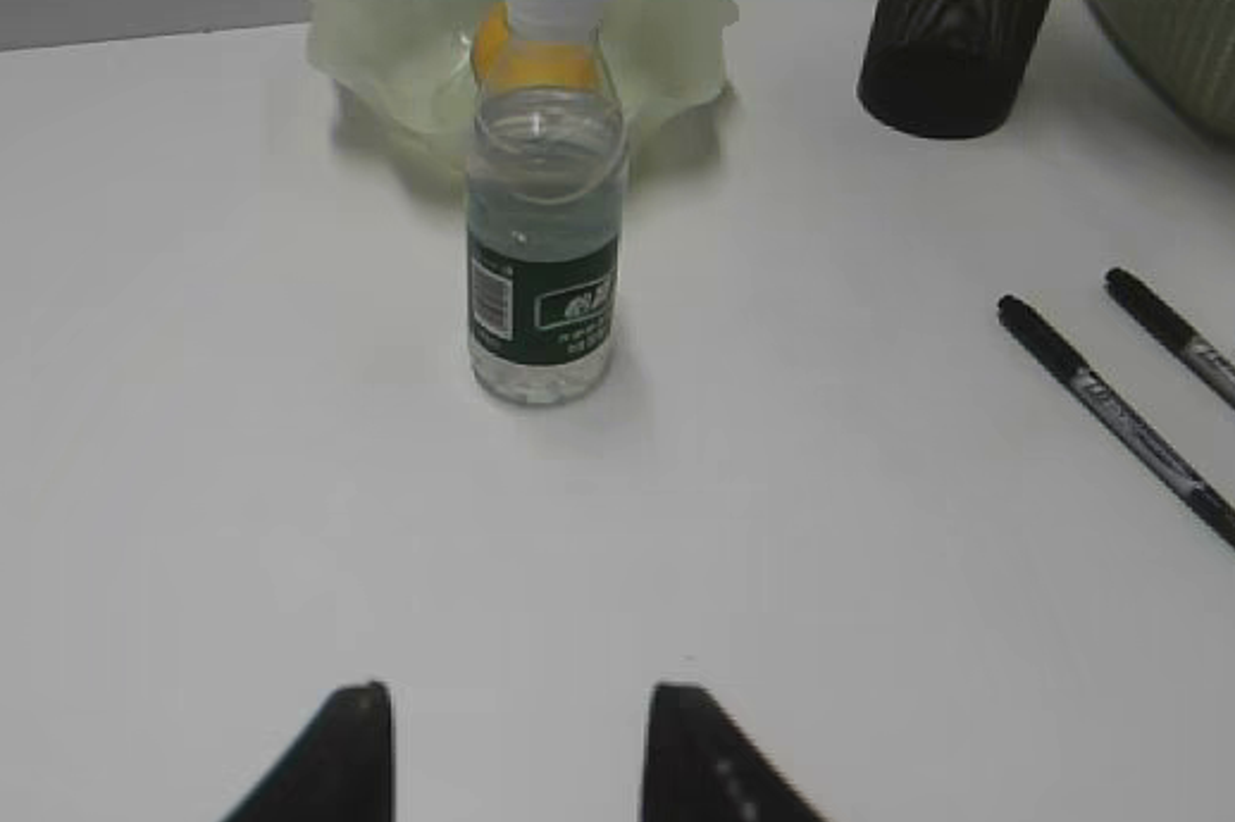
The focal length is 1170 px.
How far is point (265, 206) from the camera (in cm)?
56.2
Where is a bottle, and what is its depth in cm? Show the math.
Position in the image: (549, 134)
Opposite edges: (468, 173), (625, 173)
Size in pixels = 625 - 468 = 157 px
Real size ≈ 5.5 cm
Distance from the camera = focal length × real size / size in pixels = 1170 × 5.5 / 157 = 41.0 cm
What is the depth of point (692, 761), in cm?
9.9
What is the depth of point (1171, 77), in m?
0.606
